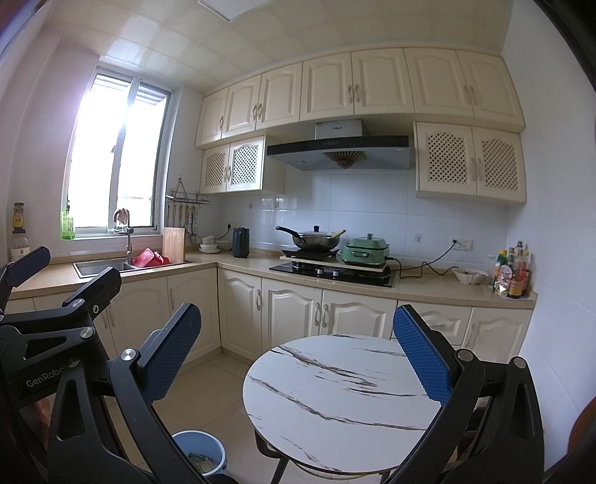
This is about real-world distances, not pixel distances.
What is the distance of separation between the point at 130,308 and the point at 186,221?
112.3 centimetres

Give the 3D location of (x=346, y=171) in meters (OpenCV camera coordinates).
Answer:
(0.393, -0.531, 1.711)

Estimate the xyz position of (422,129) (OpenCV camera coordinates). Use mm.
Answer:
(772, -670, 1132)

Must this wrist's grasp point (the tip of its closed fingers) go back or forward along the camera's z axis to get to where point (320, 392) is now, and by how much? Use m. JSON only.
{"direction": "forward", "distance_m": 0.340}

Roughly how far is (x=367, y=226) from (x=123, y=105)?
234.1cm

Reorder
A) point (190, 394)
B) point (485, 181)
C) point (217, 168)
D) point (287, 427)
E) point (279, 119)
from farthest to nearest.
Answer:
1. point (217, 168)
2. point (279, 119)
3. point (190, 394)
4. point (485, 181)
5. point (287, 427)

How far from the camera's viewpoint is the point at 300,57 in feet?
4.537

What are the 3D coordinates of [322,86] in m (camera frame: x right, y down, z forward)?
(0.183, -1.049, 1.320)

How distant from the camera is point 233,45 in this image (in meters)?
1.217

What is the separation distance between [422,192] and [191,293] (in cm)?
160.8

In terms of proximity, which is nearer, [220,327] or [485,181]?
[485,181]

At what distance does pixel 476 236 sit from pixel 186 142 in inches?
100.15

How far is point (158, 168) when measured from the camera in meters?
1.759

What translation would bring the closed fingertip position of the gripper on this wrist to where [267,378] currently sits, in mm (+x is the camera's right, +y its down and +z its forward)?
(-74, 326, 392)

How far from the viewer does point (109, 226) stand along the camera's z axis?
137.6 centimetres

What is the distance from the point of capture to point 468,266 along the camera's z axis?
1.281 metres

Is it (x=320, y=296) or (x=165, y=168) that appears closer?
(x=320, y=296)

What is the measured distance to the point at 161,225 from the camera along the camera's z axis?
5.792 feet

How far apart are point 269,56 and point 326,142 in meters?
0.952

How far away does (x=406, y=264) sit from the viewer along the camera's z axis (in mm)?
1510

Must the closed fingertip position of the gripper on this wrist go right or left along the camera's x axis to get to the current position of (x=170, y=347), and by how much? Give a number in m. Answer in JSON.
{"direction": "left", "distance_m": 0.053}

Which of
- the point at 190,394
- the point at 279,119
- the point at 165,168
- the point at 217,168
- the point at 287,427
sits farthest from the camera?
the point at 217,168

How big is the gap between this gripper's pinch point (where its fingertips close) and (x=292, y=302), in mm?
1241

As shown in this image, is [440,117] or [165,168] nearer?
[440,117]

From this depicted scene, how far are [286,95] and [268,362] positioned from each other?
1.658m

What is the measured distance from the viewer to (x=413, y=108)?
1.058 m

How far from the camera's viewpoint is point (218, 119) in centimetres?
181.4
